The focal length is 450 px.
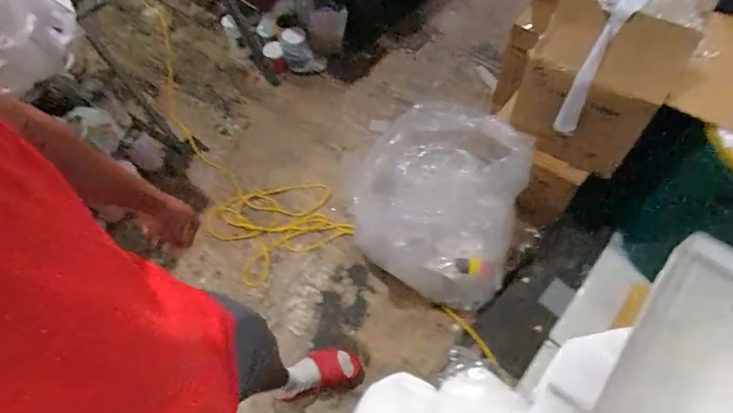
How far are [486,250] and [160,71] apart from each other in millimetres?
1615

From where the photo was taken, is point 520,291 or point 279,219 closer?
point 520,291

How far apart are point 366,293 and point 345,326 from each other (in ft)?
0.410

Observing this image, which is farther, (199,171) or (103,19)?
(103,19)

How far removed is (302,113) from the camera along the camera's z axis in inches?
75.13

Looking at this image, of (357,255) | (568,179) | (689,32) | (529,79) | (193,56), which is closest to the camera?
(689,32)

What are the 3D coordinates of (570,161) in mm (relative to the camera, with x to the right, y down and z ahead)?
(602, -132, 1332)

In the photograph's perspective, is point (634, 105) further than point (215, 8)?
No

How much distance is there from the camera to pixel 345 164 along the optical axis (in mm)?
1763

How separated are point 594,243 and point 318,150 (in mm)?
1071

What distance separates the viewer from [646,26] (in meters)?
1.031

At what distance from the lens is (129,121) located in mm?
1890

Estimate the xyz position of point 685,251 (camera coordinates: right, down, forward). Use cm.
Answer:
(29.5, 4.1, 41.8)

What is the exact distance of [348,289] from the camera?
4.982 feet

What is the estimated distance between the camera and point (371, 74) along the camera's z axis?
2039mm

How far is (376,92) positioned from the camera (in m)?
2.014

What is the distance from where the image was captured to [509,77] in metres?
1.885

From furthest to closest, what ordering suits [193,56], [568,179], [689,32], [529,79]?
[193,56] > [568,179] > [529,79] > [689,32]

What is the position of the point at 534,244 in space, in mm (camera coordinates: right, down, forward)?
(609, 137, 1634)

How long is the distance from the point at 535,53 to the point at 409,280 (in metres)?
0.757

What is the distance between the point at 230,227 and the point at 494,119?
98.9 cm

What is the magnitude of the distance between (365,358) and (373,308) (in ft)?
0.522

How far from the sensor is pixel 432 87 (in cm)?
194.0
